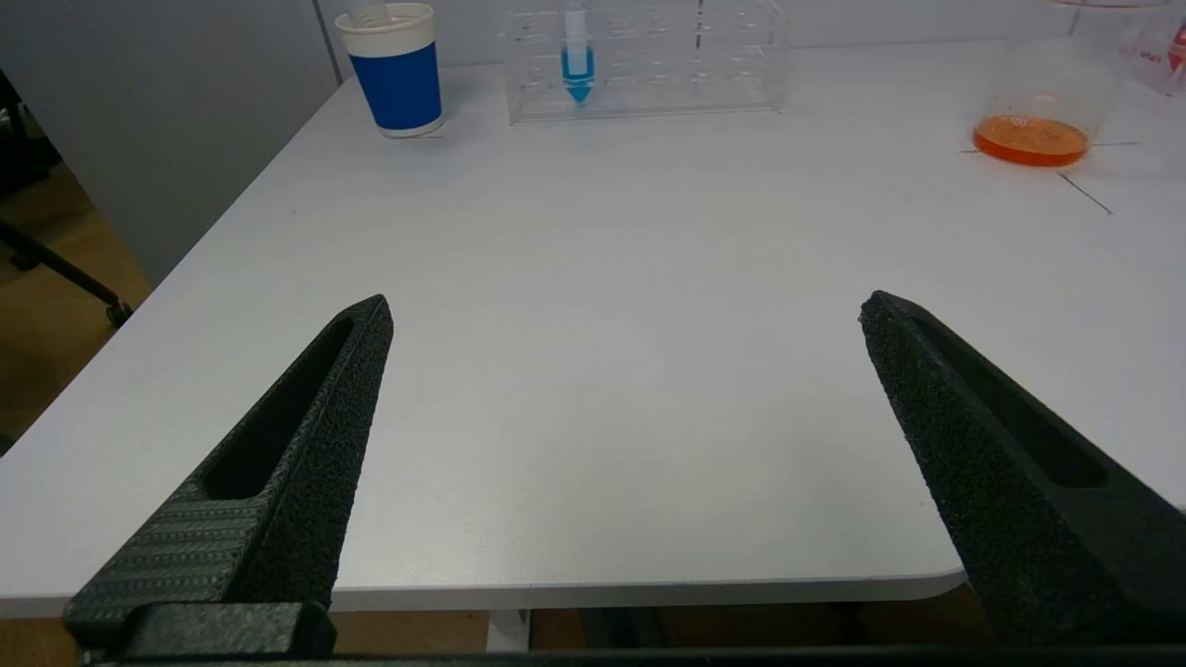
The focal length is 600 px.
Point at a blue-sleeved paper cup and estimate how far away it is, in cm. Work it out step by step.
Pixel: (398, 69)
Edges: (355, 72), (437, 65)
Span in pixels = √((437 - 355)² + (72 - 65)²) = 82 px
Actual span ≈ 6.6 cm
Distance from the camera = focal length · actual span / span in pixels = 600 · 6.6 / 82 = 48.3 cm
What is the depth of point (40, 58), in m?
0.748
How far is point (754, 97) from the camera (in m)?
0.539
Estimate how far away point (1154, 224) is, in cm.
36.2
